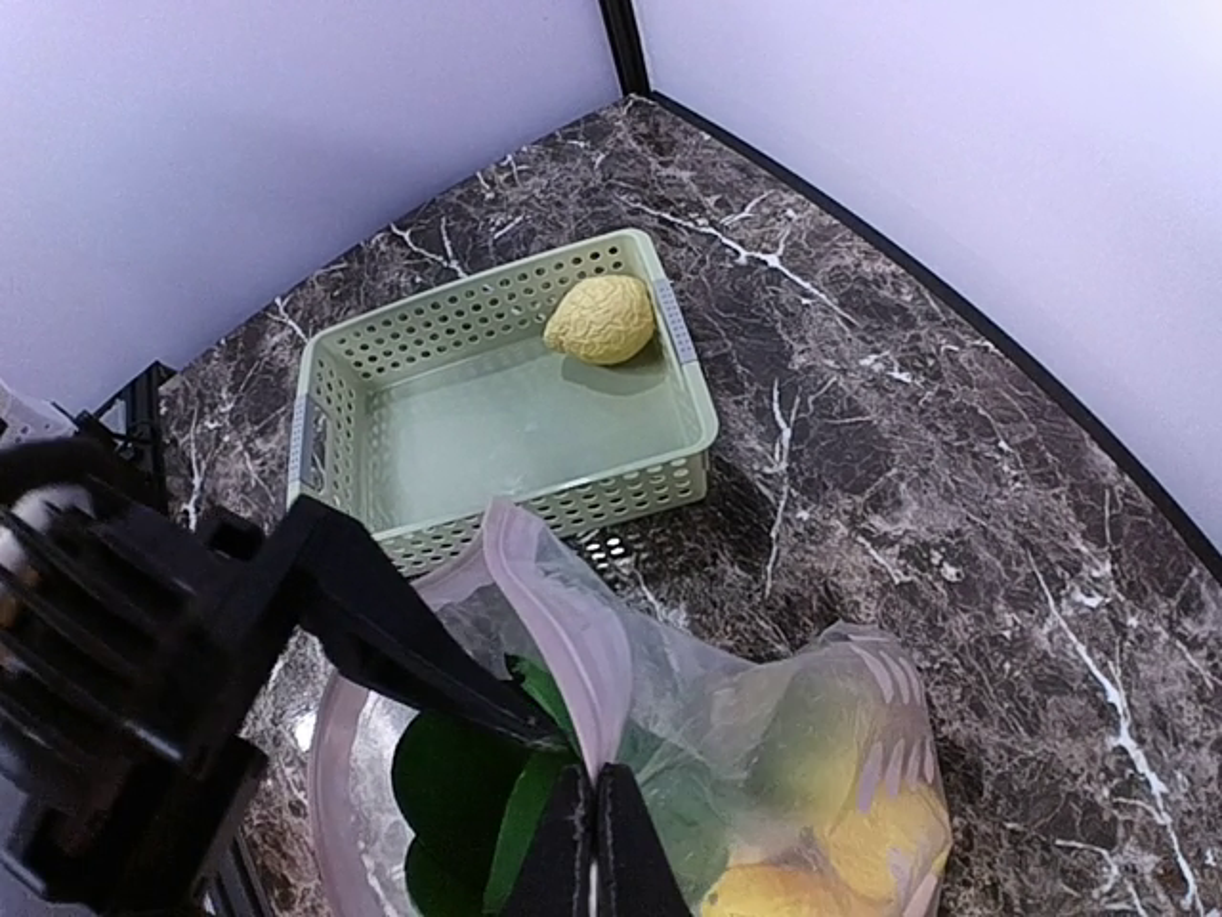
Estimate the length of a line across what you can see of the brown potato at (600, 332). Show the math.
Actual span ≈ 6.8 cm
Endpoints: (600, 276), (600, 365)
Span in pixels = 365 − 276 = 89 px
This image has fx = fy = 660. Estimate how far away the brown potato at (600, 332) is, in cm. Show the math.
Distance = focal length × actual span / span in pixels = 660 × 6.8 / 89 = 50.4 cm
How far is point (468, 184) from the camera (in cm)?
71.1
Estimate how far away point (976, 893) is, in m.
0.281
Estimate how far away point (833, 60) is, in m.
0.467
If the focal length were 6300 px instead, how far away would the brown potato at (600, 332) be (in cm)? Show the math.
Distance = focal length × actual span / span in pixels = 6300 × 6.8 / 89 = 481.3 cm
